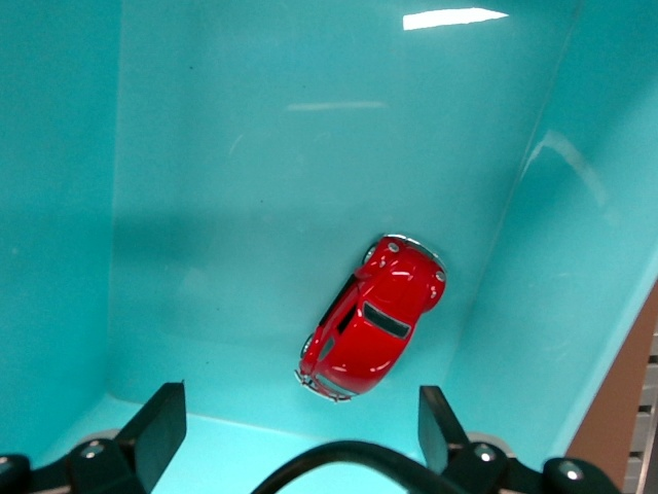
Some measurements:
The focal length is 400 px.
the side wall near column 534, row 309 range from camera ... 7.4 inches.
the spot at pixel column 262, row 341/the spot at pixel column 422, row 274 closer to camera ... The spot at pixel column 422, row 274.
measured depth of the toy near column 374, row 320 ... 8.7 inches.
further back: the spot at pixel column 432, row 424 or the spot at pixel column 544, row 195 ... The spot at pixel column 544, row 195.
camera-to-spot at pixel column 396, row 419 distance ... 10.7 inches.
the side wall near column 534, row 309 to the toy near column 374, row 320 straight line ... 3.2 inches.
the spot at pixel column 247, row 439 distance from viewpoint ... 10.6 inches.
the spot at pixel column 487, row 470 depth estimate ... 3.8 inches.
